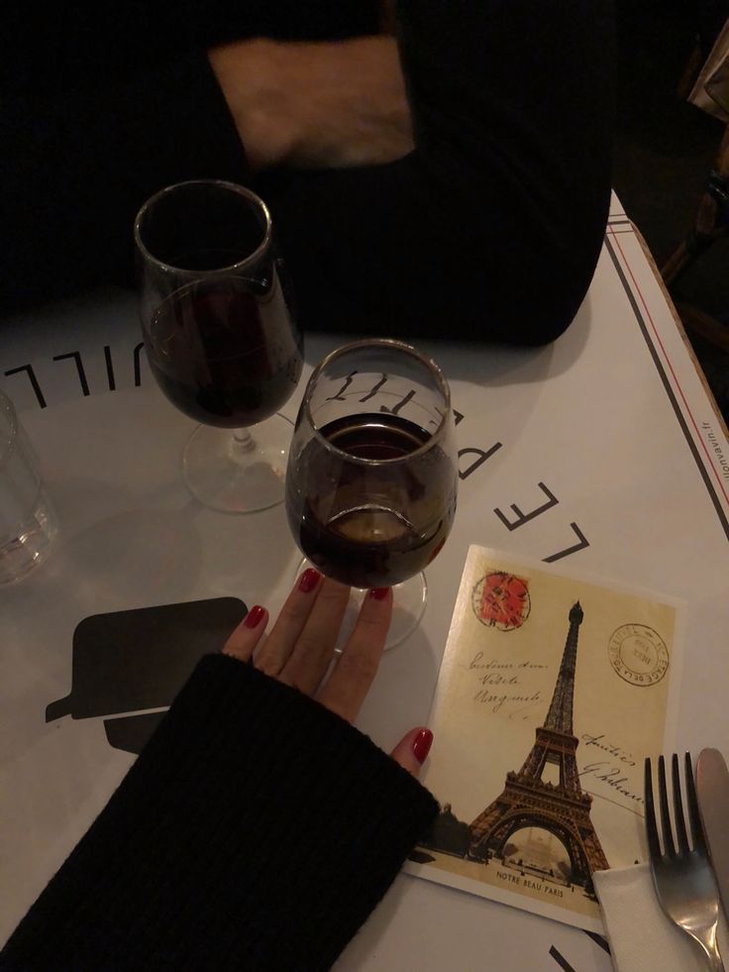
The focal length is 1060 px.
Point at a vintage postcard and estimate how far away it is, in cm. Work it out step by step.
Location: (547, 733)
Edges: (517, 906), (571, 579)
Span in pixels = sqrt((571 - 517)**2 + (906 - 579)**2) = 331 px
Actual span ~ 13.2 cm
Depth = focal length * actual span / span in pixels = 1060 * 13.2 / 331 = 42.3 cm
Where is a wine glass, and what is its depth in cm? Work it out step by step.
Location: (220, 335)
Edges: (196, 180), (250, 510)
Span in pixels = sqrt((250 - 196)**2 + (510 - 180)**2) = 334 px
Actual span ~ 13.6 cm
Depth = focal length * actual span / span in pixels = 1060 * 13.6 / 334 = 43.2 cm
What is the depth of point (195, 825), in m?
0.384
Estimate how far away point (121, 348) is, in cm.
51.7
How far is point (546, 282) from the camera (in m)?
0.493
